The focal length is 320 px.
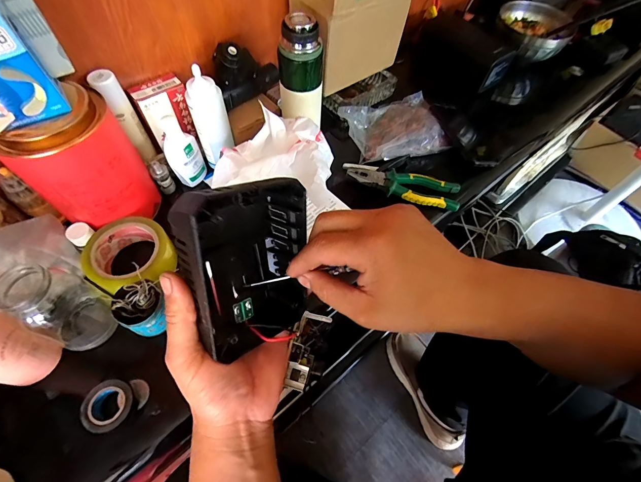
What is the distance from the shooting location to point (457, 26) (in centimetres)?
72.5

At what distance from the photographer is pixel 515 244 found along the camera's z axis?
3.007 ft

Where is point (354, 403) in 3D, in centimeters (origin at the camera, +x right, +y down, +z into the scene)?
(7.8, 37.4, 72.2)

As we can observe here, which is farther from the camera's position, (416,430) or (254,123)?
(416,430)

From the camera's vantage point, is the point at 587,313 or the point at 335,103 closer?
the point at 587,313

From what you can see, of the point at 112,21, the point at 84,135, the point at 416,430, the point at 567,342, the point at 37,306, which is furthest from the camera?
the point at 416,430

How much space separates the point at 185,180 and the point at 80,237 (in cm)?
16.4

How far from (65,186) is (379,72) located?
1.868 feet

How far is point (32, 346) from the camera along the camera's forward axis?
1.152 ft

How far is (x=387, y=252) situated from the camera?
19.6 centimetres

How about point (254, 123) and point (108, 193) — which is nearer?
point (108, 193)

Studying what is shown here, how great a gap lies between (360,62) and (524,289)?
21.88 inches

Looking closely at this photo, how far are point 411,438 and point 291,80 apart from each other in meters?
0.76

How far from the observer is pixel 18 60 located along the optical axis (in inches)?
11.81

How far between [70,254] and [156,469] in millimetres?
335

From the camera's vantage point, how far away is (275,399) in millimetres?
258

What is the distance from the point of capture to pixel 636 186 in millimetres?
842

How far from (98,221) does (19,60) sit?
19.8cm

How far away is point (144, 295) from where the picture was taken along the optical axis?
0.39 meters

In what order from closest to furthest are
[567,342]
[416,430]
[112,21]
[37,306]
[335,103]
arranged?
[567,342]
[37,306]
[112,21]
[335,103]
[416,430]

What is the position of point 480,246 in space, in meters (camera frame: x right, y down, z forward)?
(0.452, 0.016, 0.887)

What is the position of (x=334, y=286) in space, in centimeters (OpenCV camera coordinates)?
(1.1, 3.3, 23.2)

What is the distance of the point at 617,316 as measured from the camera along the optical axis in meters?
0.26
